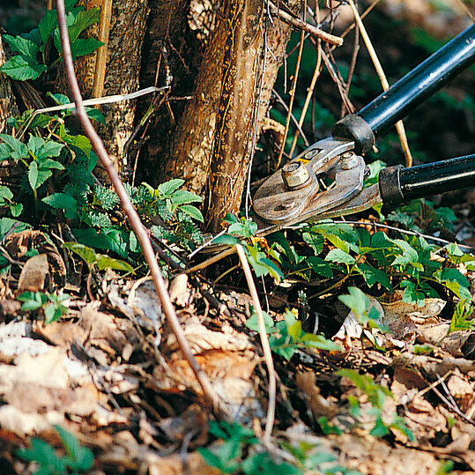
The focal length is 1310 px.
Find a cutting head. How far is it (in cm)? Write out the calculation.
Location: (315, 185)
Edge pixels: (253, 208), (367, 166)
Size in the image = sqrt((367 - 253)**2 + (208 - 166)**2) = 121 px
True size ~ 8.5 cm
Depth = focal length * true size / size in the image = 1310 * 8.5 / 121 = 92.0 cm
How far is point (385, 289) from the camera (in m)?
0.94
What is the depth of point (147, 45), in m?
0.99
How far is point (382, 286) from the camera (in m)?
0.94
